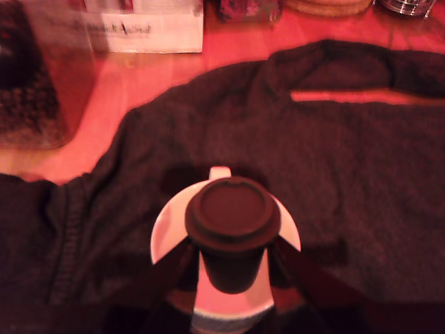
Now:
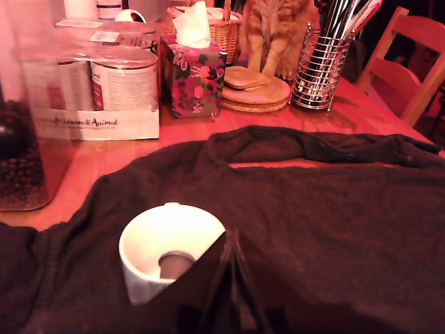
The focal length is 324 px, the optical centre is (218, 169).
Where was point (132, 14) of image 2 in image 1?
out of view
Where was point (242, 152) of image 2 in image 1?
[310, 78]
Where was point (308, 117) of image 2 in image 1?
[397, 26]
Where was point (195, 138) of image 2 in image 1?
[249, 54]
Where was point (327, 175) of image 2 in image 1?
[421, 117]
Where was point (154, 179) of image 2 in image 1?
[197, 117]
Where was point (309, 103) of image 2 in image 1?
[402, 6]
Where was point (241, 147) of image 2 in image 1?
[309, 70]
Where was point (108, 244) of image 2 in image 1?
[141, 204]
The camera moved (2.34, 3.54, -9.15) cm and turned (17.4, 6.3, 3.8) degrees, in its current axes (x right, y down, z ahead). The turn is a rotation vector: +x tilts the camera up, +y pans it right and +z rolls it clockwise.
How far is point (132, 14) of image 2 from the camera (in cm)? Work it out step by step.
In image 1: out of view, so can't triangulate
Depth ~ 79.4 cm
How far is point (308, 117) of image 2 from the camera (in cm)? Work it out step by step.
In image 1: (397, 26)
Lens distortion: small
With the camera's turn undone = (397, 26) rotated by (-17.4, -6.3, -3.8) degrees = (335, 128)
Shift in x = 335 - 308 = 27 px
Pixels from centre = 335 - 218 = 117 px
Depth = (focal length * move right - pixels from centre * move ahead) / shift = (324 * 2.34 - 117 * (-9.15)) / 27 = (758.16 - (-1070.55)) / 27 = 1828.71 / 27 = 67.7 cm
